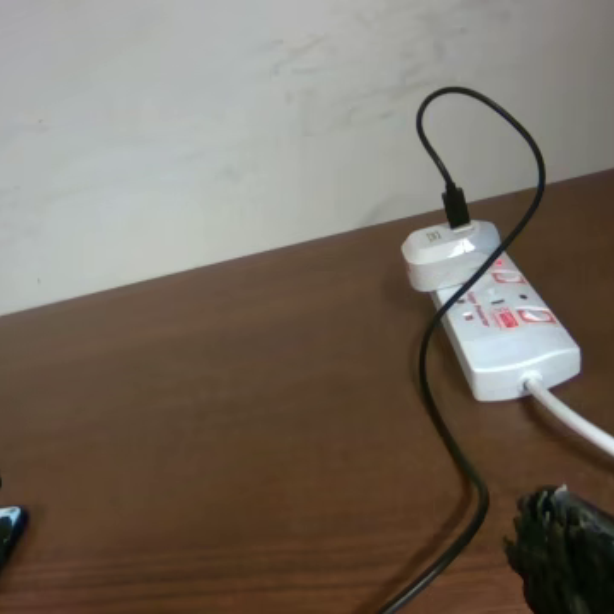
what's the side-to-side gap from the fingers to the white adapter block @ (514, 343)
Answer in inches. Right 6.0 in.
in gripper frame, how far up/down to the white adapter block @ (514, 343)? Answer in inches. Down 3.6 in.
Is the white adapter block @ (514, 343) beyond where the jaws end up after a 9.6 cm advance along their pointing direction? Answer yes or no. Yes.
